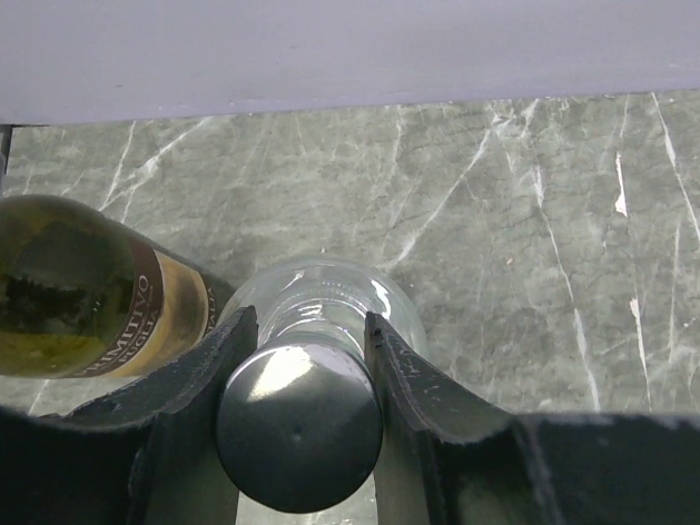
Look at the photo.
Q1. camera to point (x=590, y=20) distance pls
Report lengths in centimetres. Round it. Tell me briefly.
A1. 31 cm from the camera.

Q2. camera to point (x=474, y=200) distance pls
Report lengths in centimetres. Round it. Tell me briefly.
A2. 37 cm from the camera.

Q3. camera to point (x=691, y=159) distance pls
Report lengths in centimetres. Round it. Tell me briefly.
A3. 36 cm from the camera.

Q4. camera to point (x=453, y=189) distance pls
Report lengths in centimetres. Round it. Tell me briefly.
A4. 37 cm from the camera.

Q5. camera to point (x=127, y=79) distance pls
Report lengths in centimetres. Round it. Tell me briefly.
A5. 37 cm from the camera.

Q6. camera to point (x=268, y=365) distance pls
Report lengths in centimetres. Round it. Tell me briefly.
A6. 9 cm from the camera.

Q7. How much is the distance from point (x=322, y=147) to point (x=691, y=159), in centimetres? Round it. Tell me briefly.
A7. Roughly 28 cm in a straight line.

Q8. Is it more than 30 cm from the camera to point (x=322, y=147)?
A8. Yes.

